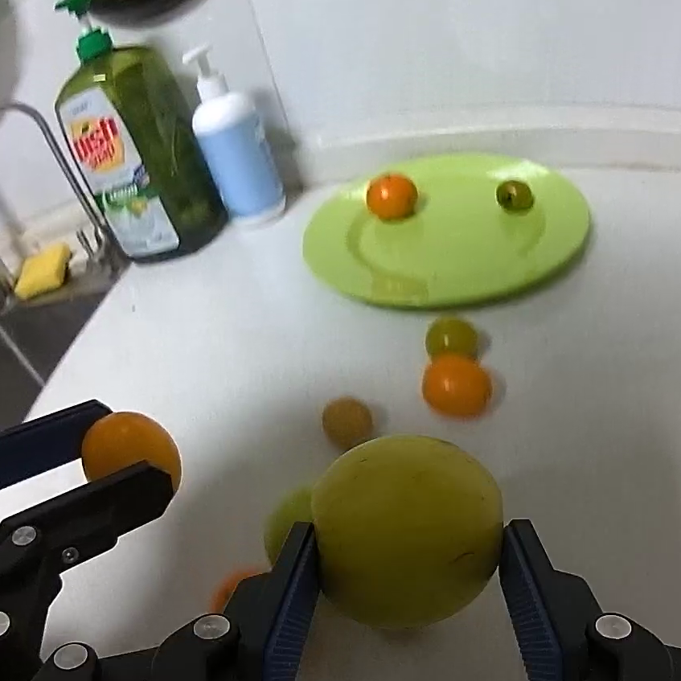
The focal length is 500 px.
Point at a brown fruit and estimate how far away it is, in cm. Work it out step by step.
Position in the image: (346, 420)
Edges: (323, 433), (372, 408)
Size in pixels = √((372 - 323)² + (433 - 408)²) = 55 px
Real size ≈ 2.9 cm
Distance from the camera = focal length × real size / size in pixels = 500 × 2.9 / 55 = 26.4 cm
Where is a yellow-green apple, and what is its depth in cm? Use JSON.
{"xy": [407, 530], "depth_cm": 10.5}
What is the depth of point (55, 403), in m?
0.34
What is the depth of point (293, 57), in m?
0.39
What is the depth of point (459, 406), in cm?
24.7
